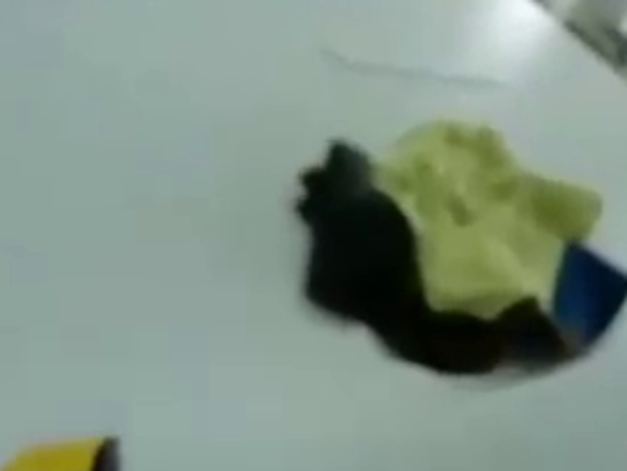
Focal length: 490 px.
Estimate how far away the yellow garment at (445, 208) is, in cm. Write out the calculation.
Actual size ~ 18.0 cm
Endpoints: (378, 167), (554, 275)
Apparent size = sqrt((554 - 378)**2 + (275 - 167)**2) = 206 px
Distance = focal length * actual size / apparent size = 490 * 18.0 / 206 = 42.8 cm
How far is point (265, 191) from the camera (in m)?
0.406
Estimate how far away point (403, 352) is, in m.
0.336
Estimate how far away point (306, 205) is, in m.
0.396
